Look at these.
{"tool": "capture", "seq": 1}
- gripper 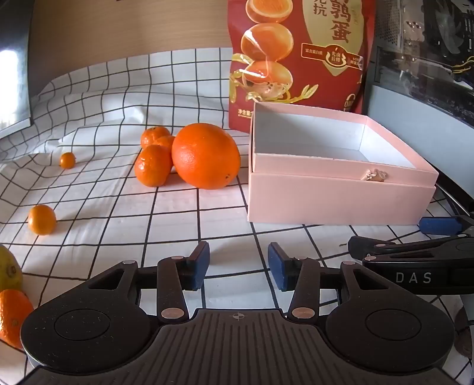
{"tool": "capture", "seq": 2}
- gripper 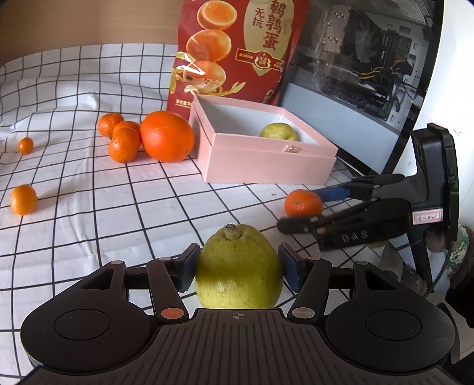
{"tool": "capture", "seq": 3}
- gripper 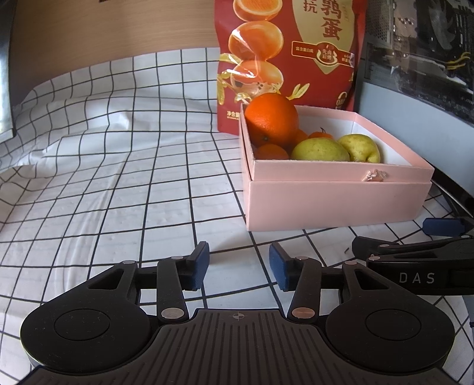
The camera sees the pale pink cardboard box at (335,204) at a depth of 7.0 inches.
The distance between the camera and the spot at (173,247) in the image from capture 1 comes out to 7.0 inches.
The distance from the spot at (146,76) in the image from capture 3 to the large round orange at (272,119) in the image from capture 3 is 11.3 inches.
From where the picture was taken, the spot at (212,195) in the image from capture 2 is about 10.4 inches away.
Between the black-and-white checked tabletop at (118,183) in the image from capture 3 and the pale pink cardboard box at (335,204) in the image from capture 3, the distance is 9.8 inches.
